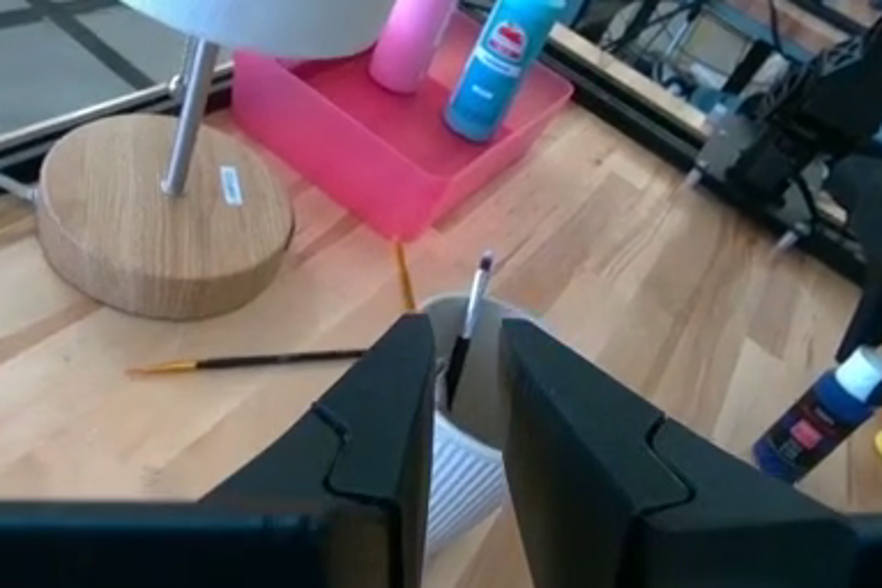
Q1. The cup, left or right of the fingertips, and how much? Answer in a sentence.
A1. Measured sideways from the fingers, the position of the cup is 0.02 m right.

Q2. Is the pink tray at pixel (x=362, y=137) to your left, gripper-wise?
A2. yes

Q3. in the cam frame, jaws up or down toward the cup
Answer in a sentence.
A3. In the camera picture, the jaws need to travel toward the cup by going down.

